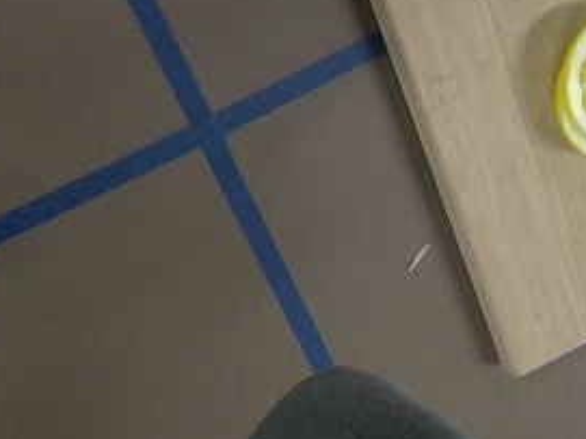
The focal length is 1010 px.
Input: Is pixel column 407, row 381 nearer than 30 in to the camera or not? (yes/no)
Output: Yes
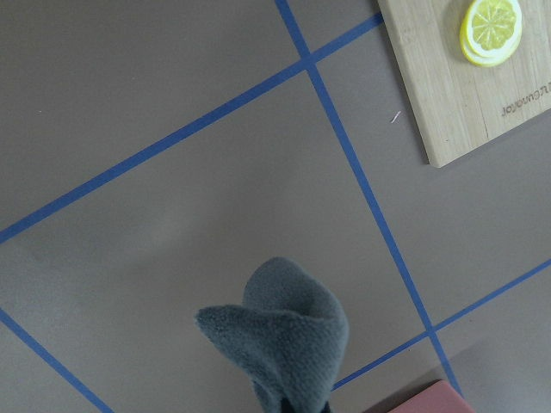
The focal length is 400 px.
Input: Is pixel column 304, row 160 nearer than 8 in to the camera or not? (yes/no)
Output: No
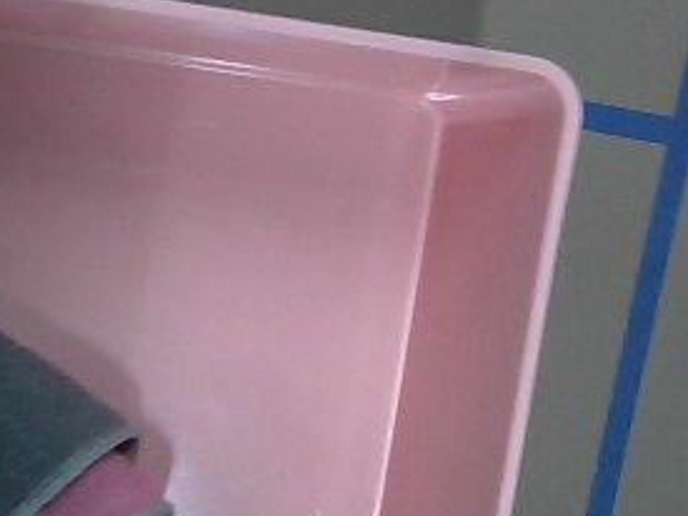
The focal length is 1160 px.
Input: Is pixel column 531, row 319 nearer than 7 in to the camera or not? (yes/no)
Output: No
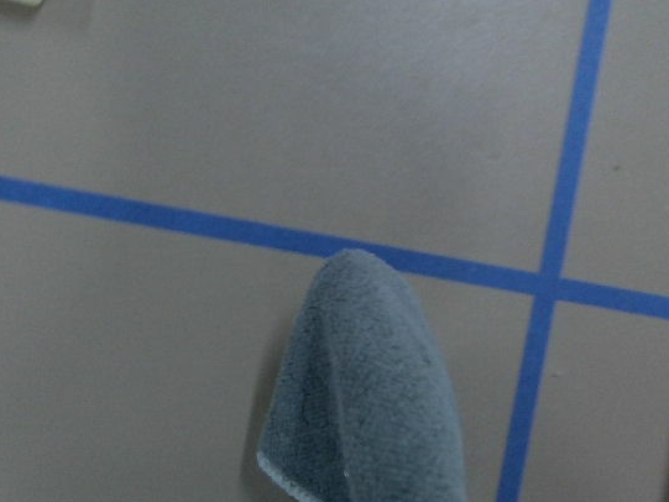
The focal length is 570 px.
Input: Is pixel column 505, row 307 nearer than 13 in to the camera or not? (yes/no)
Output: Yes
